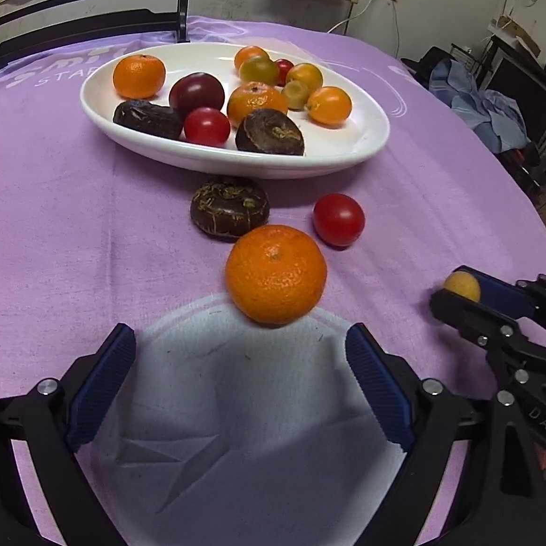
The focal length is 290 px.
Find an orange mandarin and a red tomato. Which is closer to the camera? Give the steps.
Orange mandarin: at (275, 274), depth ~ 11.5 cm
Red tomato: at (338, 220), depth ~ 15.1 cm
Compare the depths: 11.5 < 15.1
Closer to the camera: orange mandarin
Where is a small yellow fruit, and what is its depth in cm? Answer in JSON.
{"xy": [463, 285], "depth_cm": 12.2}
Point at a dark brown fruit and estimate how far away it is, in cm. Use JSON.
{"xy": [230, 208], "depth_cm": 14.3}
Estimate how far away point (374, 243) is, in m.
0.172
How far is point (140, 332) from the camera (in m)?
0.122
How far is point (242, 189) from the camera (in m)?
0.153
